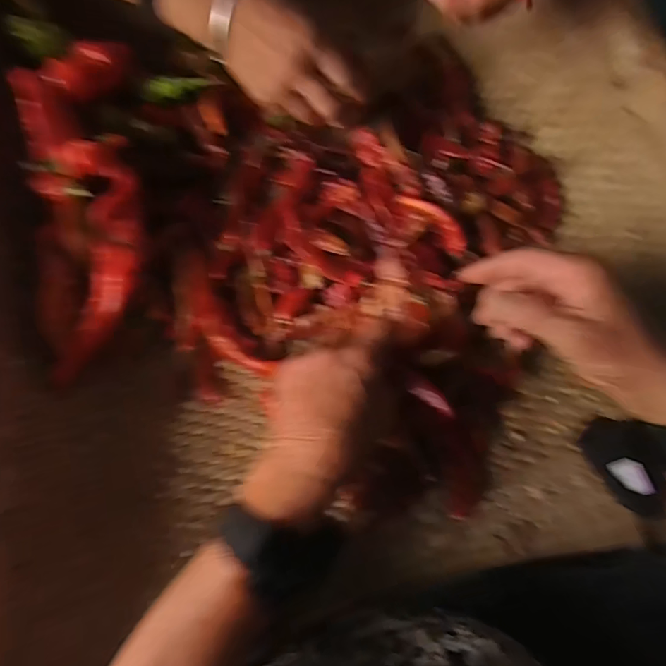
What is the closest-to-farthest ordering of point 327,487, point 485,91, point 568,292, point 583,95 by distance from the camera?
point 327,487
point 568,292
point 583,95
point 485,91

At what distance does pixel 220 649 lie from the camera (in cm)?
22.3

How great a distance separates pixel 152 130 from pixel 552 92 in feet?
1.26

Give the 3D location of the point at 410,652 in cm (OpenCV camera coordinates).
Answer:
(5.1, 20.7, 28.4)

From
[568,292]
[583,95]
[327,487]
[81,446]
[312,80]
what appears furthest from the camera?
[583,95]

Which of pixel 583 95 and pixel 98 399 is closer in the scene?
pixel 98 399

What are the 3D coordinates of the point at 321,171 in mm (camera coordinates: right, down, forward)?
(-11, -153, 416)

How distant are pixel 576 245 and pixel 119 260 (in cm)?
40.2

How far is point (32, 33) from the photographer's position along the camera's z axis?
1.194ft

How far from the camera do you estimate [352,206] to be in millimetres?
403

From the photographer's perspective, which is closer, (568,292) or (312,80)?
(568,292)

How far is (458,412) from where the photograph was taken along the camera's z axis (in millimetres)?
349

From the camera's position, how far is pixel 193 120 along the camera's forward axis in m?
0.40

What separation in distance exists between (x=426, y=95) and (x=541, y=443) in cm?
36.4

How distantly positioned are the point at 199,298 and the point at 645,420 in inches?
13.39

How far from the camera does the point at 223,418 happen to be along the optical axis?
1.204 feet

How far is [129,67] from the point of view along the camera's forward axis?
0.38 m

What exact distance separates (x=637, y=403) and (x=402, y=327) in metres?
0.16

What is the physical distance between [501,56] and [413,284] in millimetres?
291

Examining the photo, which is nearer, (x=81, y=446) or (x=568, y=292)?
(x=568, y=292)

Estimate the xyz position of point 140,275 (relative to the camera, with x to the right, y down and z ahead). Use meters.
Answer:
(-0.158, -0.047, 0.361)

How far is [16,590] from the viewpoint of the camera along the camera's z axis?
10.42 inches

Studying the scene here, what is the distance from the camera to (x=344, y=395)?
0.28 metres
